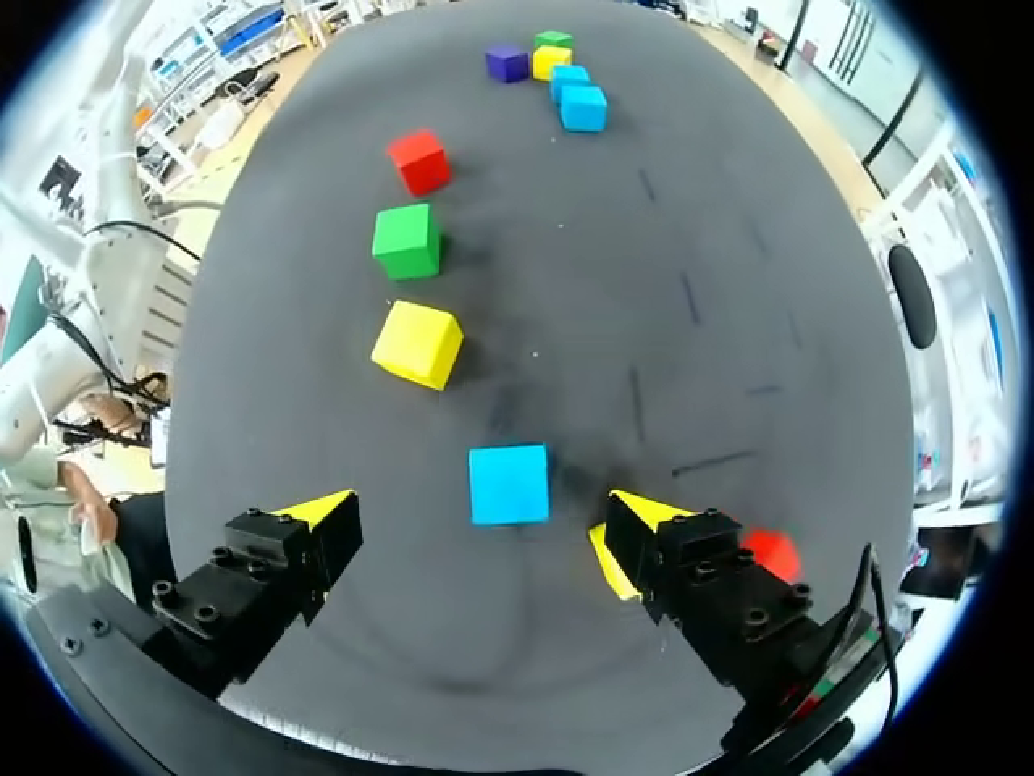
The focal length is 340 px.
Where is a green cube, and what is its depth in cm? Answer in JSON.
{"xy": [407, 238], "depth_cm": 15.7}
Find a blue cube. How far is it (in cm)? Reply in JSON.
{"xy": [508, 476], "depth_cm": 12.6}
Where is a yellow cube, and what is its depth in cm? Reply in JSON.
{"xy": [422, 338], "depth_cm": 14.3}
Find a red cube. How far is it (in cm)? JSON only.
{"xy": [417, 154], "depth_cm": 17.3}
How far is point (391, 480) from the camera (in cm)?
15.9
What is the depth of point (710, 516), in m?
0.072
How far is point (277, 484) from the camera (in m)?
0.163
